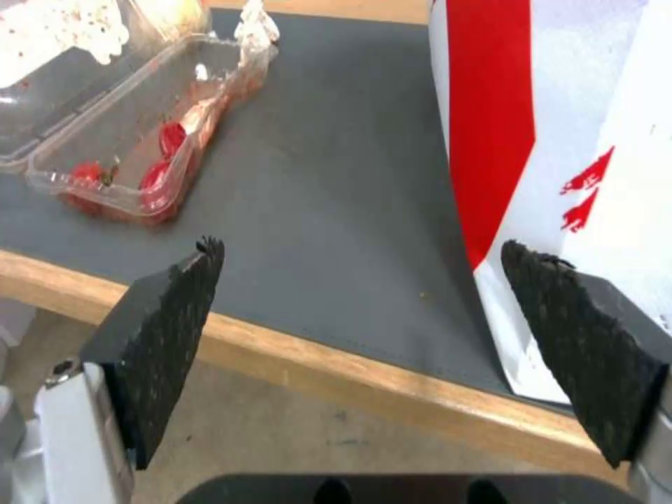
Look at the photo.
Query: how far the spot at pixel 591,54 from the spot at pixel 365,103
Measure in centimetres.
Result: Around 24.9 centimetres.
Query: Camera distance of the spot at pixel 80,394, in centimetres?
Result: The depth is 6.5 centimetres.
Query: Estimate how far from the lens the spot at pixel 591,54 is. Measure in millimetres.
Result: The camera is 101 millimetres from the spot at pixel 591,54.
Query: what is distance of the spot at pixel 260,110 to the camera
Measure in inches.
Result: Around 12.9 inches.
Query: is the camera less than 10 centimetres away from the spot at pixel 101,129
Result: no
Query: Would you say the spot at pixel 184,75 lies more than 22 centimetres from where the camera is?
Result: yes
